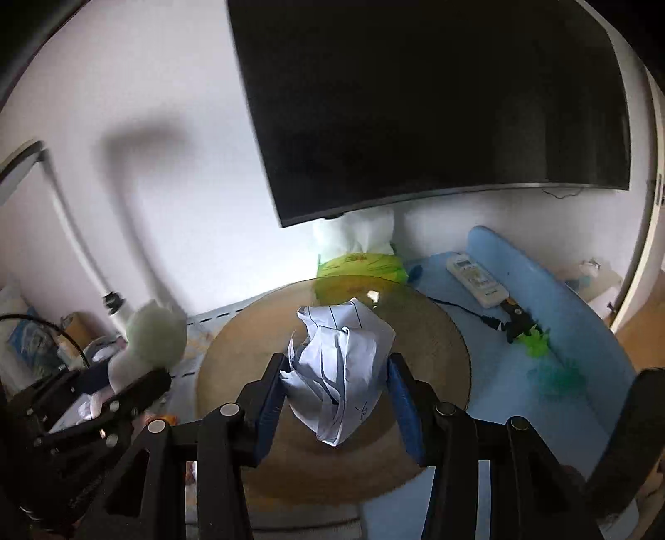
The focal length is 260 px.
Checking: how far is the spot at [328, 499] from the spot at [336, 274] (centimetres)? ~27.6 cm
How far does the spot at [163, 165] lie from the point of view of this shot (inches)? ~11.3 in
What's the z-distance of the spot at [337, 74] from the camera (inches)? ~7.5 in
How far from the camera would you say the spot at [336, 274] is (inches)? ~14.0 in
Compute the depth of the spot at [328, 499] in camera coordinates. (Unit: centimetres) ~13.6 cm
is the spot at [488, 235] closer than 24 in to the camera Yep
